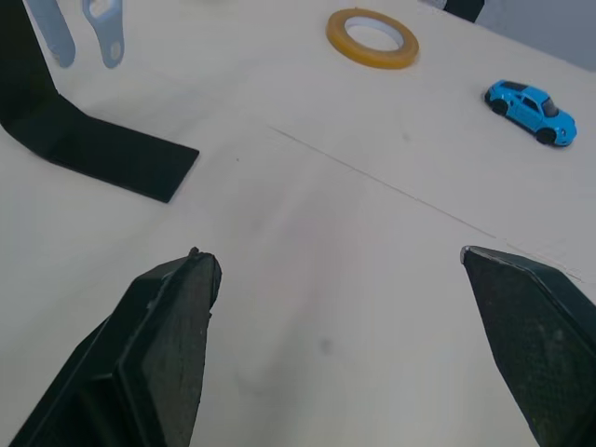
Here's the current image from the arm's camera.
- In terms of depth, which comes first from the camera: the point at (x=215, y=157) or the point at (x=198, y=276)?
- The point at (x=198, y=276).
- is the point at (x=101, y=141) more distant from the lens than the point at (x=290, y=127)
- No.
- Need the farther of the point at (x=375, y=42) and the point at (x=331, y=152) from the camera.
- The point at (x=375, y=42).
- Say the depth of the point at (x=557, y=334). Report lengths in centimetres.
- Around 6.4 cm.
